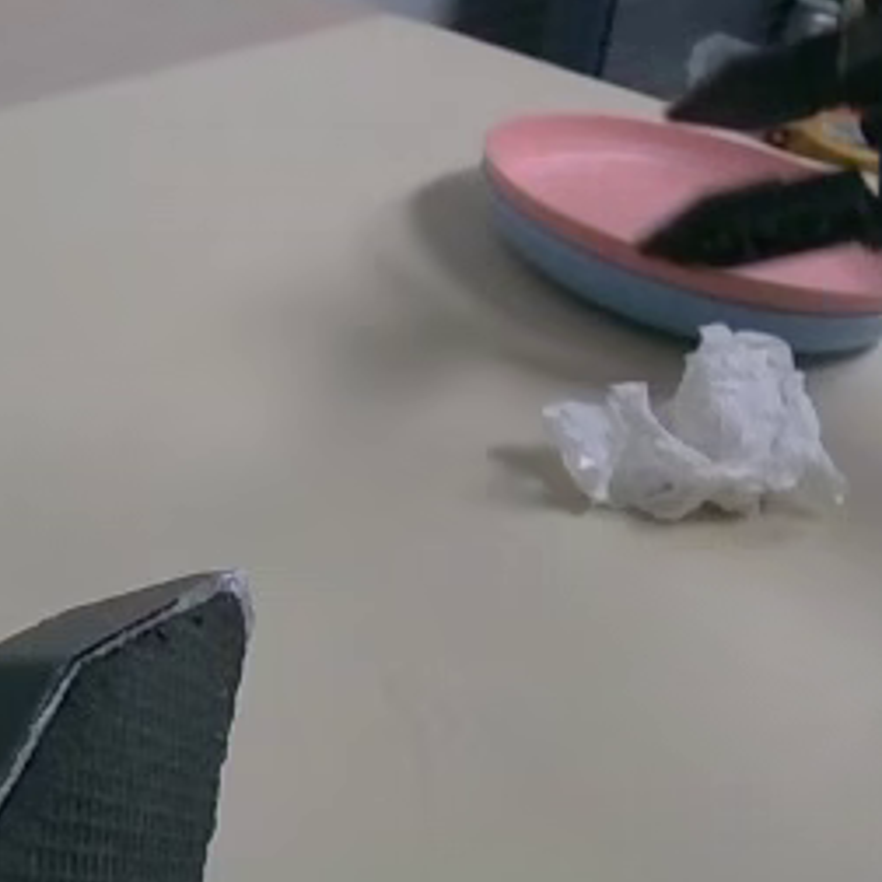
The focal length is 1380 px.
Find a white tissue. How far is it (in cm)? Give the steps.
Position in the image: (733, 442)
Edges: (583, 491), (811, 400)
Size in pixels = √((811 - 583)² + (491 - 400)²) = 245 px
Actual size ≈ 7.2 cm
Distance from the camera = focal length × actual size / size in pixels = 1380 × 7.2 / 245 = 40.6 cm
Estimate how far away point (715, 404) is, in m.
0.385
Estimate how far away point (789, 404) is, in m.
0.396
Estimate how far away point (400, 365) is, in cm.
43.1
